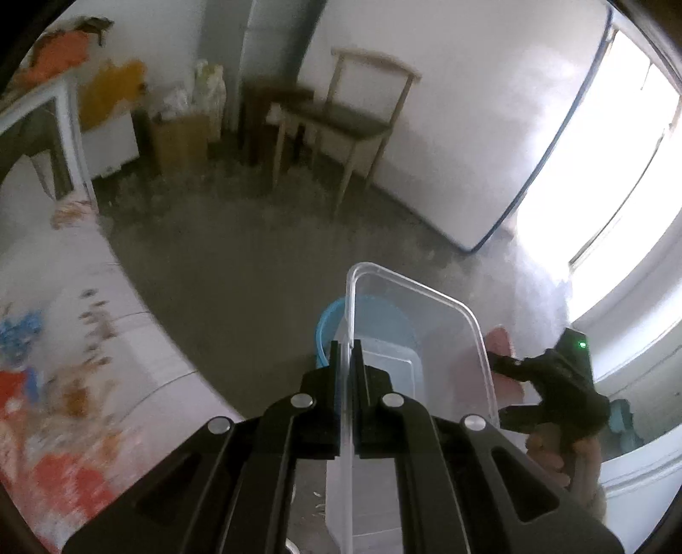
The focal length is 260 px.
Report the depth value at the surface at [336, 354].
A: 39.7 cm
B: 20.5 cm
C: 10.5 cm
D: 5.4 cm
C: 10.5 cm
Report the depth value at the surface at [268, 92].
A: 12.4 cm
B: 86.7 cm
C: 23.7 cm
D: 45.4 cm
B: 86.7 cm
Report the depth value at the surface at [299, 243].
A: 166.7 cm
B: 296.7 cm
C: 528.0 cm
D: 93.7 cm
D: 93.7 cm
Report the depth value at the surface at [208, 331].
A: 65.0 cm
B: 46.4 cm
A: 65.0 cm
